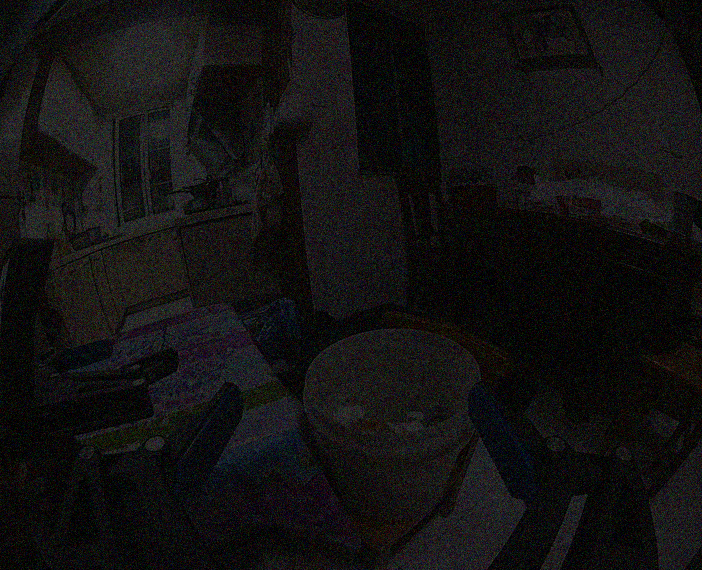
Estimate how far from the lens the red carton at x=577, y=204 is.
~56.8 centimeters

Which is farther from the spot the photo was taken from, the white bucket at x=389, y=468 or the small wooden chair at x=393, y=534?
the small wooden chair

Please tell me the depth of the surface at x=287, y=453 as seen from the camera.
~29.7 centimeters

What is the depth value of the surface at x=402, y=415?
~51.7 centimeters

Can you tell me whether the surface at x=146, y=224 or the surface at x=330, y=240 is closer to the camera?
the surface at x=330, y=240

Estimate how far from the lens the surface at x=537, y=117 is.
~128.7 centimeters

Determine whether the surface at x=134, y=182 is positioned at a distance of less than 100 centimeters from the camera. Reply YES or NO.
NO

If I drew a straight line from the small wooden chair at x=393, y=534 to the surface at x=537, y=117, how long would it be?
~212.6 centimeters

